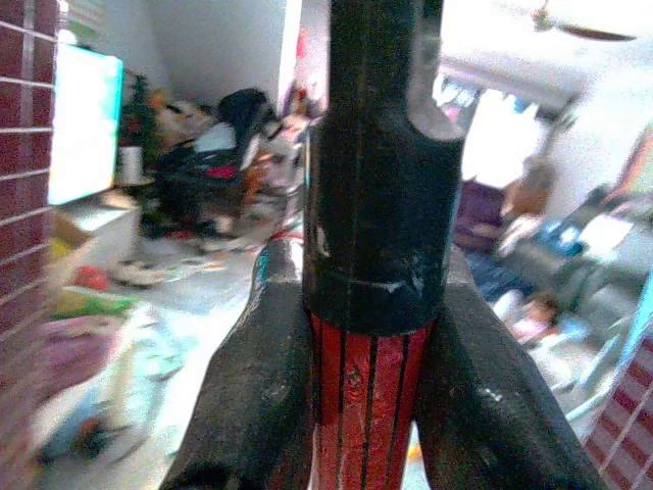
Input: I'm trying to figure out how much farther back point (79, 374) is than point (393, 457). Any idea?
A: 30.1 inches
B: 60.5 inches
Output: A
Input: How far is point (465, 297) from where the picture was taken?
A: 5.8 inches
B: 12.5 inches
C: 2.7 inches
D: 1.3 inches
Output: C
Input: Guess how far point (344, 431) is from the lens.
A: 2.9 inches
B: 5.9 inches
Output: A
